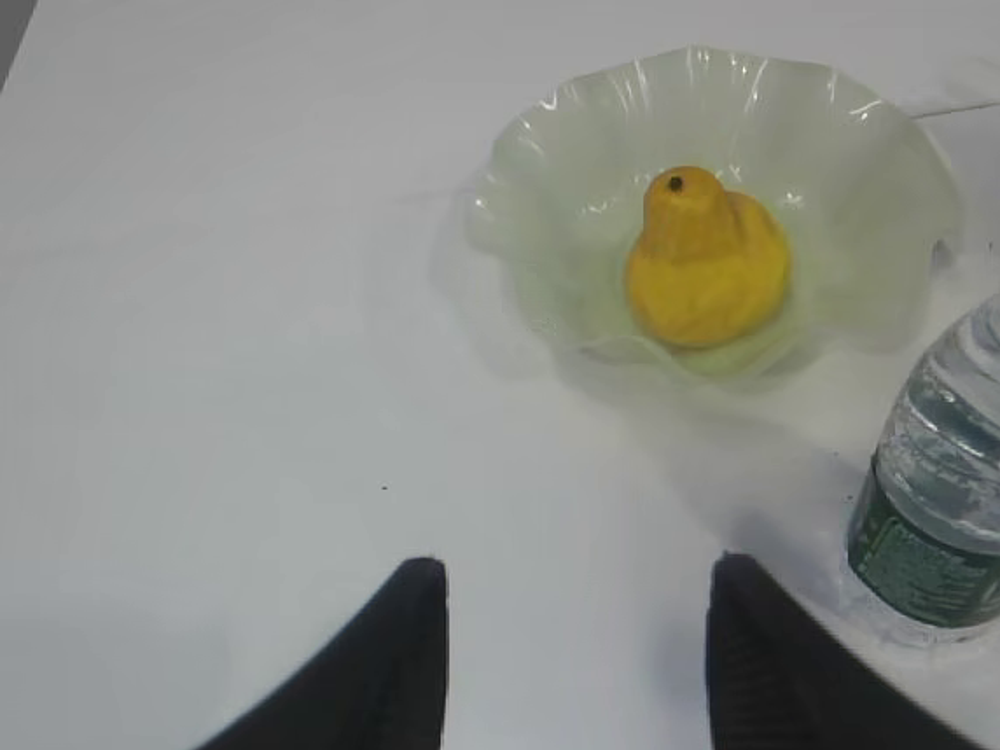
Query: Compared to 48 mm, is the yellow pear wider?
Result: yep
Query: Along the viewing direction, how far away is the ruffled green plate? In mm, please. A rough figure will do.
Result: 435 mm
